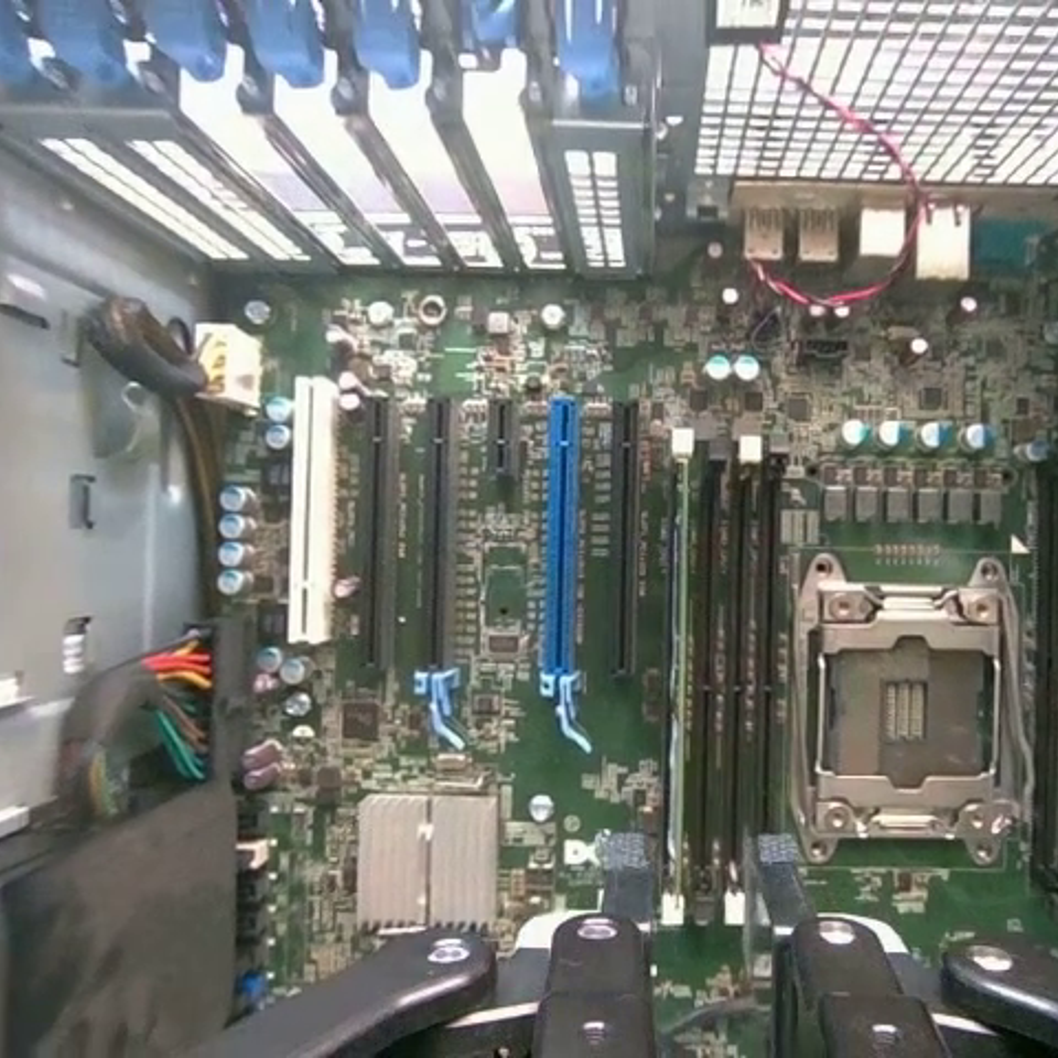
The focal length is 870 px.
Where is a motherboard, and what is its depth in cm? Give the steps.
Position in the image: (684, 560)
Opposite edges: (691, 260), (714, 996)
Span in pixels = sqrt((714 - 691)**2 + (996 - 260)**2) = 736 px
Real span ~ 24.9 cm
Depth = focal length * real span / span in pixels = 870 * 24.9 / 736 = 29.4 cm
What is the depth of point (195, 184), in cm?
22.3
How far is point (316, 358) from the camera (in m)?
0.294
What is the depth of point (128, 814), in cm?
22.1
